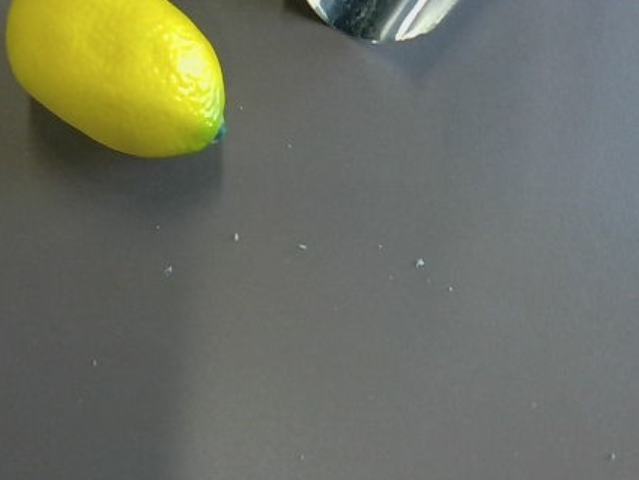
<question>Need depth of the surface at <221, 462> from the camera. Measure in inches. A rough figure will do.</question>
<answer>~12 inches</answer>
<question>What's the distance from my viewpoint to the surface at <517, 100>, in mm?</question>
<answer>~312 millimetres</answer>
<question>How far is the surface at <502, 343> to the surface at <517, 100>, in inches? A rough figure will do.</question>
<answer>~4 inches</answer>
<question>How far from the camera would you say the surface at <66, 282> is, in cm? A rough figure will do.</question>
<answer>~30 centimetres</answer>
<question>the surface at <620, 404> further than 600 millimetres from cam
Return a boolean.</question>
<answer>false</answer>
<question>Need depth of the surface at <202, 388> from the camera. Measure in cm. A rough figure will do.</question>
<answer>~31 centimetres</answer>
